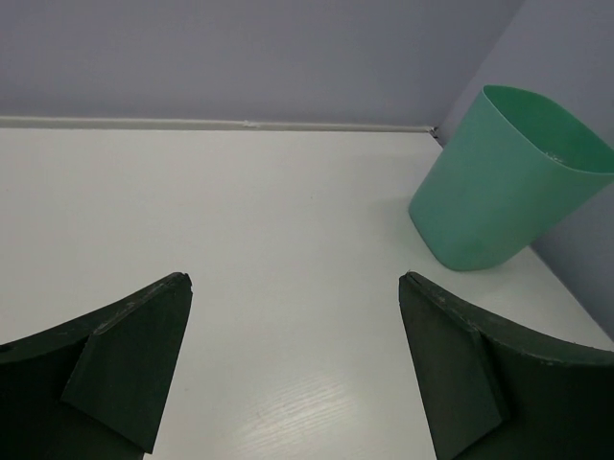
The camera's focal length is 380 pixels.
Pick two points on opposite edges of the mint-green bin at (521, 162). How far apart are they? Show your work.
True size ≈ 21.4 cm
Edge pixels: (462, 121), (545, 231)
Apparent size = √((545 − 462)² + (231 − 121)²) = 138 px
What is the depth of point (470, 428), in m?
0.09
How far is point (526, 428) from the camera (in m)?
0.07
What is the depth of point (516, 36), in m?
0.82
